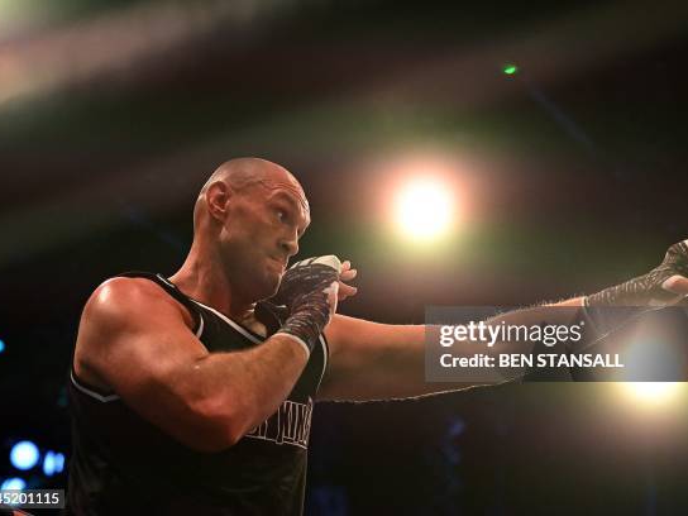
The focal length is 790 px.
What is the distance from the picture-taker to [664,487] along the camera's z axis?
5569mm

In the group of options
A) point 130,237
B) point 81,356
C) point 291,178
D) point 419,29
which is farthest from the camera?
point 130,237

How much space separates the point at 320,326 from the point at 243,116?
140 inches

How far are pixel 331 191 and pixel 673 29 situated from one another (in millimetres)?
2637

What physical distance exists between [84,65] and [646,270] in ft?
13.3

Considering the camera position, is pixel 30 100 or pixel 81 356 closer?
pixel 81 356

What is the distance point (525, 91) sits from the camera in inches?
225

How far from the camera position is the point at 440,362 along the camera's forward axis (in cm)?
292

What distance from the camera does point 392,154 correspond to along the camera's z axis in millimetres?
5968

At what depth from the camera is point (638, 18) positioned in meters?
5.14

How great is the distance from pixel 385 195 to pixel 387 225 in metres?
0.24

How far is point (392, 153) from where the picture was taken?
235 inches

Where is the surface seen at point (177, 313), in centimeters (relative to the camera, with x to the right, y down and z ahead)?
(-45, 15, 212)

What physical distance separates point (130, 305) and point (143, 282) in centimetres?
13

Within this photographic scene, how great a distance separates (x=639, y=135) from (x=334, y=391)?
12.8ft

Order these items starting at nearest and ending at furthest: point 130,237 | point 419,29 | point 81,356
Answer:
point 81,356 → point 419,29 → point 130,237

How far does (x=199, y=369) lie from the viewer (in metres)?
1.90

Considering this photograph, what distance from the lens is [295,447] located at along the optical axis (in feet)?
7.61

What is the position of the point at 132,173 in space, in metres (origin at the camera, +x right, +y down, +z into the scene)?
(-1.57, -0.62, 5.86)

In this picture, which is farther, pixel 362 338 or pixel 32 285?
pixel 32 285

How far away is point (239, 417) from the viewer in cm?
190

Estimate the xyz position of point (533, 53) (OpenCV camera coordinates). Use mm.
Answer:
(1319, -1425, 5462)
